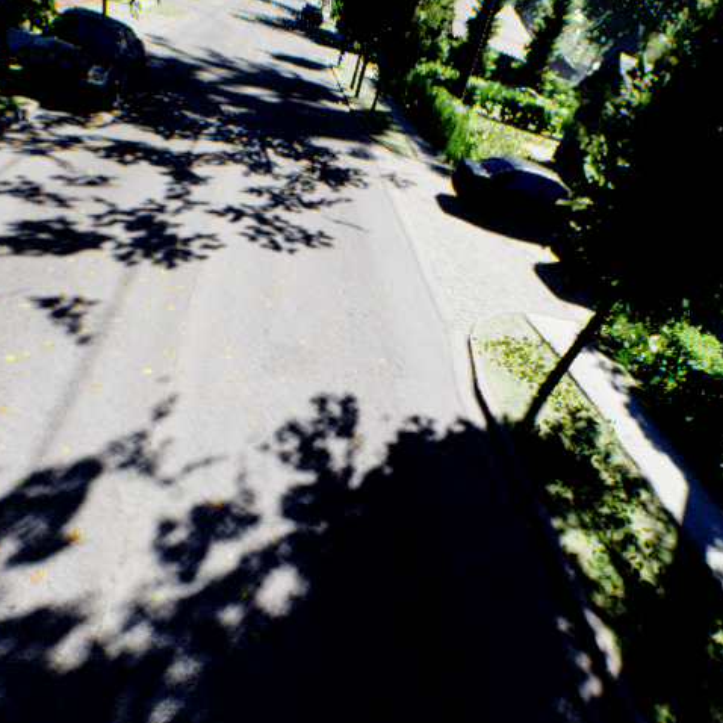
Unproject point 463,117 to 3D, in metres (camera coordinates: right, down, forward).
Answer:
(3.97, -9.53, 19.55)

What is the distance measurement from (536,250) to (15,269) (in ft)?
41.0

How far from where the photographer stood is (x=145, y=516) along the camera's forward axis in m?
4.27

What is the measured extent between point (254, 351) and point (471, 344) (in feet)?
12.5

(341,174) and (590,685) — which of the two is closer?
(590,685)

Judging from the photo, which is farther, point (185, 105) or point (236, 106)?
point (236, 106)

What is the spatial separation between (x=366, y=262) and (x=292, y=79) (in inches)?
738

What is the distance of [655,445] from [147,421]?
24.3 ft

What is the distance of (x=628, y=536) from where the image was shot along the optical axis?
19.0ft

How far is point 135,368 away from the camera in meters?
5.69

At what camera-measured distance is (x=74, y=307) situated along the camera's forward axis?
6.22m

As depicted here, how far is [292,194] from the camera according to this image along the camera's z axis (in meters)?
11.8

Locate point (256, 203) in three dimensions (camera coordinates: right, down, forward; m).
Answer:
(-2.32, -3.45, 10.71)

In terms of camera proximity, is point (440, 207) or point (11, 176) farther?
point (440, 207)

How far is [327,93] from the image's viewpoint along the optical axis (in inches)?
951

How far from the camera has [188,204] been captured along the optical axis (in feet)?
31.6

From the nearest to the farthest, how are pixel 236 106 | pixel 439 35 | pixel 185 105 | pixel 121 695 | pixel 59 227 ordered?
pixel 121 695
pixel 59 227
pixel 185 105
pixel 236 106
pixel 439 35

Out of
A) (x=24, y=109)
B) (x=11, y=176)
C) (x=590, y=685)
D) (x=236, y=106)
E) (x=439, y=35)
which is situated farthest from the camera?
(x=439, y=35)

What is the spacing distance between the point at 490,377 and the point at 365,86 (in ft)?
86.5

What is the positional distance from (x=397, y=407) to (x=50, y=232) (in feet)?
19.6

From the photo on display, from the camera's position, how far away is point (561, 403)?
7.78 m

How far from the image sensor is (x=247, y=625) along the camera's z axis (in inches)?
150

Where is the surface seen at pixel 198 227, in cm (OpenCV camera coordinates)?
(-303, -247, 900)
